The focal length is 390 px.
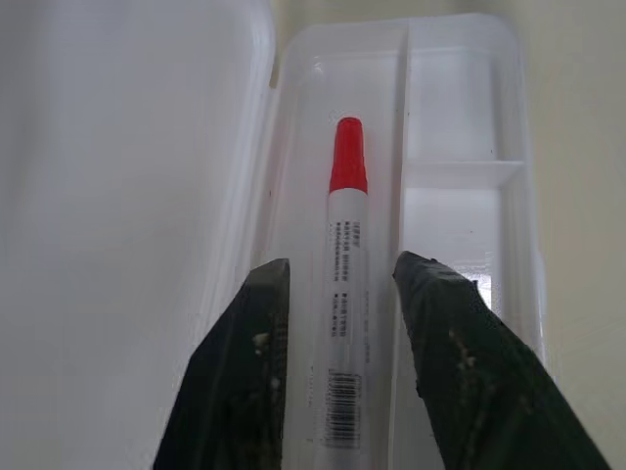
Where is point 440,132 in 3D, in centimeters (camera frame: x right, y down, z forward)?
(4.9, -4.0, 15.1)

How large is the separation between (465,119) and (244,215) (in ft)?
0.304

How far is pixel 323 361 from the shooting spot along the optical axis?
0.112m

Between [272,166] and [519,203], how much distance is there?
0.091m

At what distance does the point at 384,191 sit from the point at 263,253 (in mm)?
50

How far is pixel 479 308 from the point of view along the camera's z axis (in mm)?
72

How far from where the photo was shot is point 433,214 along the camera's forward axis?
0.456ft

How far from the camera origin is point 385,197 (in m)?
0.144

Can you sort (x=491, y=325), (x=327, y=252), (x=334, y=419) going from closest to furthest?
(x=491, y=325) < (x=334, y=419) < (x=327, y=252)

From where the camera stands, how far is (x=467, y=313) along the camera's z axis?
71mm

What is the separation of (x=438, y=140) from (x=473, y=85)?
1.17 inches

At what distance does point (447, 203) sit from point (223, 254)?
8.1cm

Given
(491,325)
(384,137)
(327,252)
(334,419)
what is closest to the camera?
(491,325)

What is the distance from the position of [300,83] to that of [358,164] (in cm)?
5.5

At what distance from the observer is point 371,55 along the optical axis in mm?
168

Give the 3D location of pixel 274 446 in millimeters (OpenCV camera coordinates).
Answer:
(-7, 35, 66)

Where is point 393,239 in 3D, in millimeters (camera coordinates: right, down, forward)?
(28, 1, 135)

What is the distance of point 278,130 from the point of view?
0.155m

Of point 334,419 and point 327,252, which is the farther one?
point 327,252

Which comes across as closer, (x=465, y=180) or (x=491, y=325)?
(x=491, y=325)

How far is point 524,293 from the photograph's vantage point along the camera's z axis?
5.00 inches

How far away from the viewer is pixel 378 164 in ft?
0.490

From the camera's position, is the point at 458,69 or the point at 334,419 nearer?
the point at 334,419
